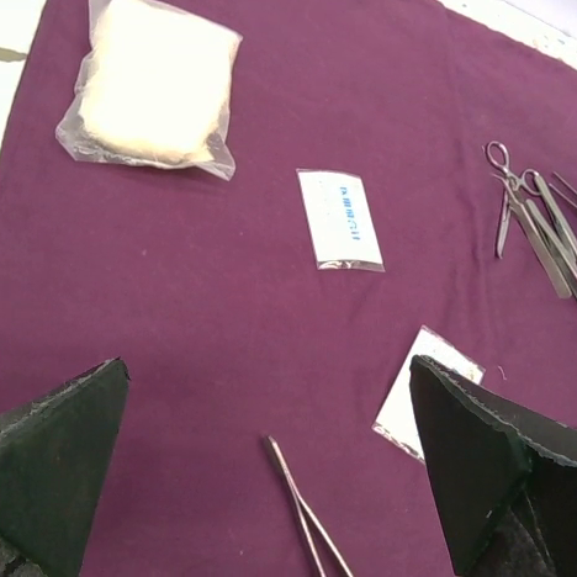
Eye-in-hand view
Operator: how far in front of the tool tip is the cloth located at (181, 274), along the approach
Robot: 3.5 in
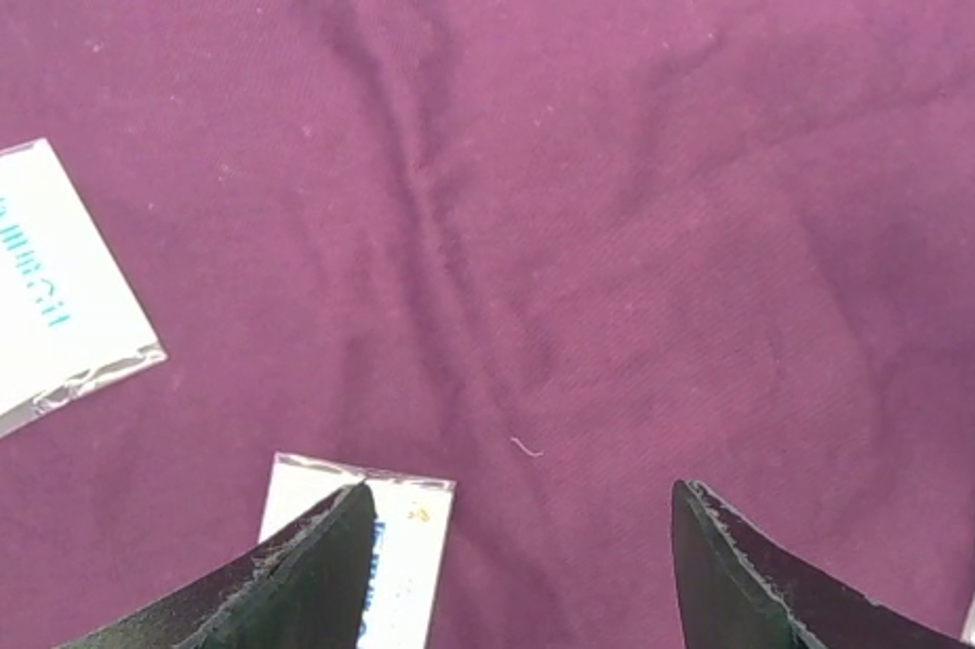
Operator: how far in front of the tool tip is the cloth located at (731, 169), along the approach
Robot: 6.0 in
